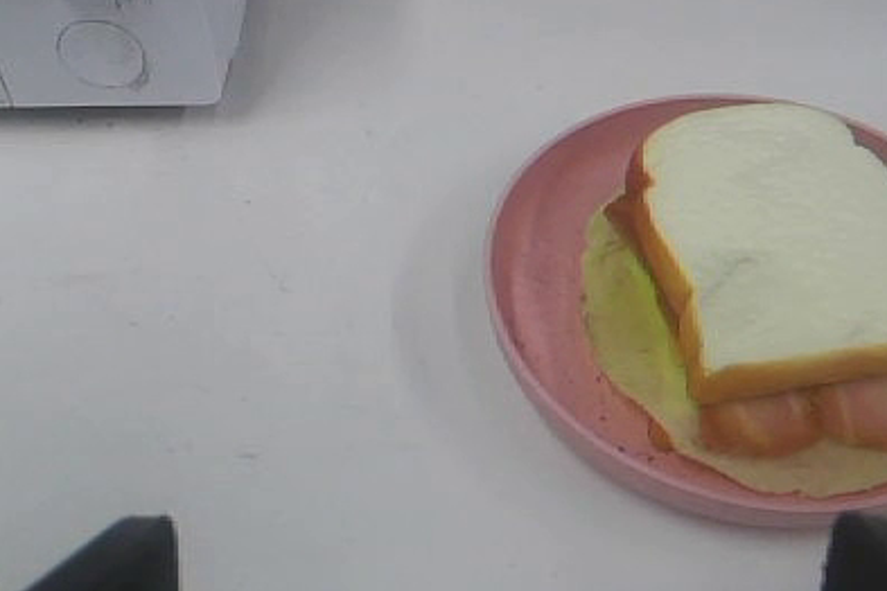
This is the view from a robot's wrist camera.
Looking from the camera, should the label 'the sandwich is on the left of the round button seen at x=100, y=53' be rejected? yes
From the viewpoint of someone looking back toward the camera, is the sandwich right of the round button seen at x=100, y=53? no
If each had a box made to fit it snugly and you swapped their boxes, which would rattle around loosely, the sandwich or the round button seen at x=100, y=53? the round button
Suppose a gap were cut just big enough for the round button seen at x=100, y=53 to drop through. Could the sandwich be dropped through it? no
